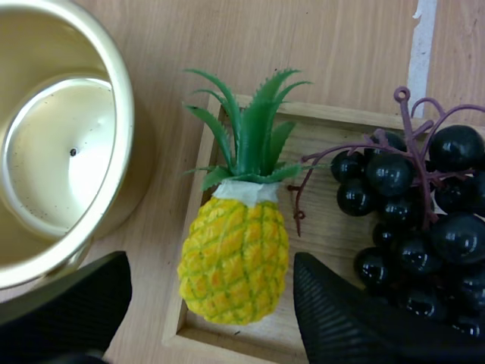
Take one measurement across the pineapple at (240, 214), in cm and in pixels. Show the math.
Actual size ≈ 10.3 cm
Edges: (235, 324), (245, 108)
Size in pixels = sqrt((245 - 235)^2 + (324 - 108)^2) = 216 px
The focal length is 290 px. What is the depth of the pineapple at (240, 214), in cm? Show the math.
Distance from the camera = focal length * actual size / size in pixels = 290 * 10.3 / 216 = 13.8 cm
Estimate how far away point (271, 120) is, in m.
0.144
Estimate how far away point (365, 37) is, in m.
0.202
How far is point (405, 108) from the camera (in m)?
0.139
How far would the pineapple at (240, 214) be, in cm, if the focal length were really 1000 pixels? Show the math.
Distance from the camera = focal length * actual size / size in pixels = 1000 * 10.3 / 216 = 47.7 cm
